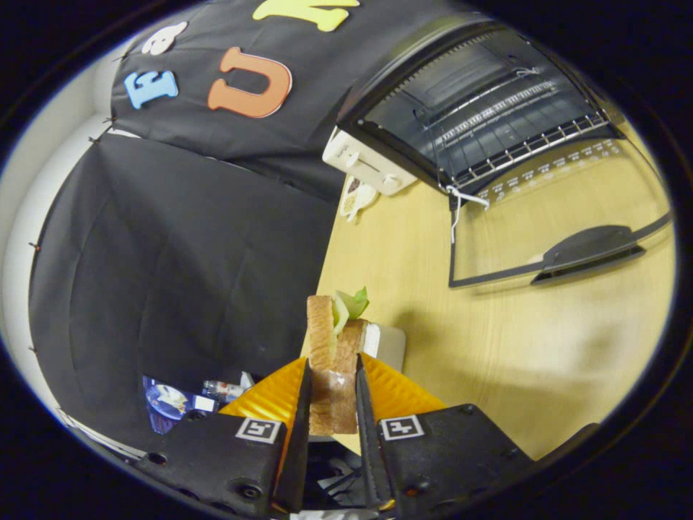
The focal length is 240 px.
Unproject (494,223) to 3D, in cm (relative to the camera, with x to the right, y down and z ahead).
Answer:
(16.5, -4.8, 22.5)

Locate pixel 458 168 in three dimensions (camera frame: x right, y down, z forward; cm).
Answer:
(13.8, -12.9, 24.7)

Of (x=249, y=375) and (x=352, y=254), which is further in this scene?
(x=249, y=375)

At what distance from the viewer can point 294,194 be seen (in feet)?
3.075

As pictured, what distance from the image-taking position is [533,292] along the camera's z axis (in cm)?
16.1

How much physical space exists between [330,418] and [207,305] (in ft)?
3.039

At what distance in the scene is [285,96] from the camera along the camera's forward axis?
21.57 inches

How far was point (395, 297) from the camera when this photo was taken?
1.066 ft

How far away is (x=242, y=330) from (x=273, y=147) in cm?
84.9

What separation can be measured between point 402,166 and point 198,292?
92.3cm

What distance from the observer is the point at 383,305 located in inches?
13.34

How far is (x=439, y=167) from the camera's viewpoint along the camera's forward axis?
24.1 centimetres

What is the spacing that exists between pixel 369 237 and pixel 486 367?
0.342 metres

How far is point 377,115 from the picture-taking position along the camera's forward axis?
0.679 ft

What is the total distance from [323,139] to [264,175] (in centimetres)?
34.5

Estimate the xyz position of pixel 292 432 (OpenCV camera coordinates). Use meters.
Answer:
(-0.019, 0.073, 0.063)

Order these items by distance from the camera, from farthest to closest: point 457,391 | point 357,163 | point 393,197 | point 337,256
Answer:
point 337,256
point 393,197
point 357,163
point 457,391

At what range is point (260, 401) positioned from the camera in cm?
8.2

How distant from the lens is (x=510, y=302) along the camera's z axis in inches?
7.01

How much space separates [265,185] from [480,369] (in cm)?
97.8

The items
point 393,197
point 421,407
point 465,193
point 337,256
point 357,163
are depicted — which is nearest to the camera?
point 421,407

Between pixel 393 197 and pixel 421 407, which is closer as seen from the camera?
pixel 421 407

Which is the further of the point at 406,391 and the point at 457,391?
the point at 457,391
